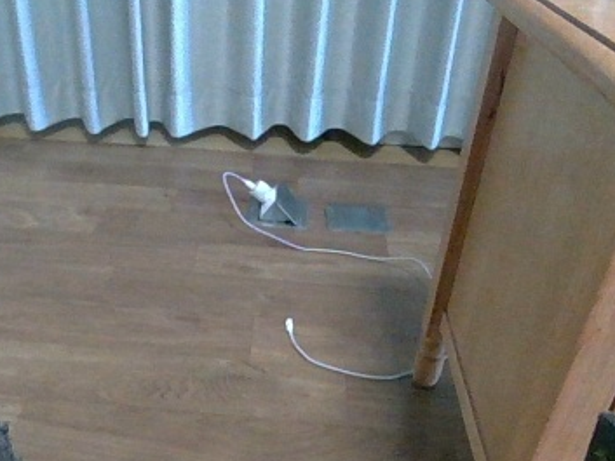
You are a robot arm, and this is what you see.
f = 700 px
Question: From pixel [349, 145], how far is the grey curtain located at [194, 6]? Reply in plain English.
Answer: Going straight from pixel [349, 145] to the grey curtain located at [194, 6] covers 0.56 metres.

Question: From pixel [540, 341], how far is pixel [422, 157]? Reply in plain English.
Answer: Going straight from pixel [540, 341] to pixel [422, 157] covers 1.42 metres.

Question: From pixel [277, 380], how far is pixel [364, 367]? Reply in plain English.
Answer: Going straight from pixel [277, 380] to pixel [364, 367] covers 0.14 metres.

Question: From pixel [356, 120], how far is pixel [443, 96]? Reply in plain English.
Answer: Going straight from pixel [356, 120] to pixel [443, 96] covers 0.23 metres.

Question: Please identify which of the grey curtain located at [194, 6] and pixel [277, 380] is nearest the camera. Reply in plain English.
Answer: Weighing the grey curtain located at [194, 6] against pixel [277, 380] for camera distance, the nearer is pixel [277, 380].

